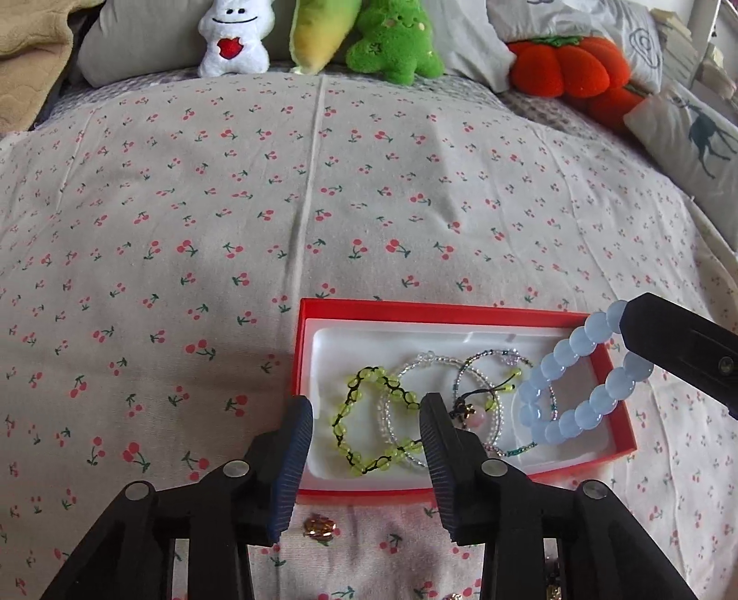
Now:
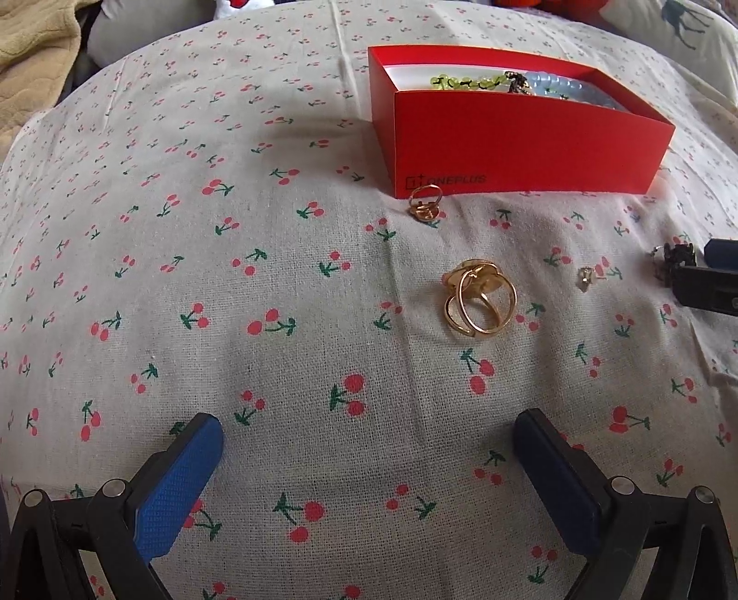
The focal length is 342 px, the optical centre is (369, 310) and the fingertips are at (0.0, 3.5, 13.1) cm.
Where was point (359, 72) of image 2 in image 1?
[310, 252]
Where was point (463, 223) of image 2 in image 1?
[354, 542]
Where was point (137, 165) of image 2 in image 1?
[67, 345]
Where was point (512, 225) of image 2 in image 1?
[399, 551]
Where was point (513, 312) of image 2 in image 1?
out of view
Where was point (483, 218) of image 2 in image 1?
[375, 539]
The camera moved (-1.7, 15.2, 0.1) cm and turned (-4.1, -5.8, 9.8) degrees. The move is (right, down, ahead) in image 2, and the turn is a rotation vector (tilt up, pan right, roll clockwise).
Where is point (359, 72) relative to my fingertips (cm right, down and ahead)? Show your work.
Same point in image 1: (310, 252)
Lens distortion: too large to triangulate
Depth ≈ 24.1 cm
Right of the camera ≈ -0.9 cm
Down from the camera ≈ -20.4 cm
From the fingertips = (right, down, depth) - fingertips = (-0.9, -20.4, 24.1) - (0.0, 3.5, 13.1) = (-0.9, -23.9, 11.0) cm
Would closing now pinch that exact spot? no
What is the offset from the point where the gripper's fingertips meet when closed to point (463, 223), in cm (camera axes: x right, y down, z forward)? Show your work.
Same point in image 1: (354, 542)
Lens distortion: too large to triangulate
Depth ≈ 15.4 cm
Right of the camera ≈ 4.4 cm
Down from the camera ≈ -4.1 cm
From the fingertips = (right, down, depth) - fingertips = (4.4, -4.1, 15.4) - (0.0, 3.5, 13.1) = (4.4, -7.6, 2.3) cm
Would closing now pinch that exact spot? no
